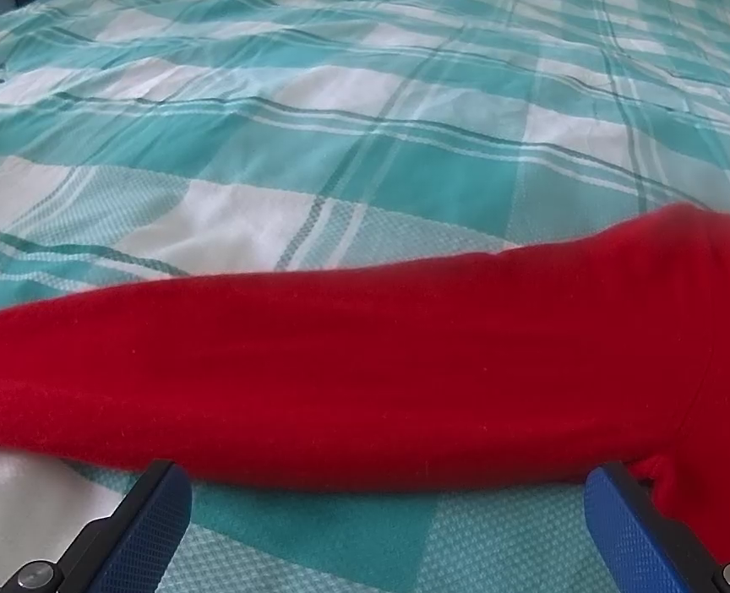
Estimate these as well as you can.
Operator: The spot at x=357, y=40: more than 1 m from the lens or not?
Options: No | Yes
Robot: No
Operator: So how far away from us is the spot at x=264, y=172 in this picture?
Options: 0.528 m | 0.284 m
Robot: 0.284 m
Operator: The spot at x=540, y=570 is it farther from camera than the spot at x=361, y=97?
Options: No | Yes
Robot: No
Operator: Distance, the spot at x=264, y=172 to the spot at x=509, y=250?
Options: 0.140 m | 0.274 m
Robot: 0.140 m
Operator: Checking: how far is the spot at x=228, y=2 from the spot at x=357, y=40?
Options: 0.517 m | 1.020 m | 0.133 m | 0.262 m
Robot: 0.262 m
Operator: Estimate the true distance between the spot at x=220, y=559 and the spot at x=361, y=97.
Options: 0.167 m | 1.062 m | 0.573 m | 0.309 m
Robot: 0.309 m
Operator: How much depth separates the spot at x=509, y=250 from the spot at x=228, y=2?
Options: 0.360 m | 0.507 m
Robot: 0.360 m
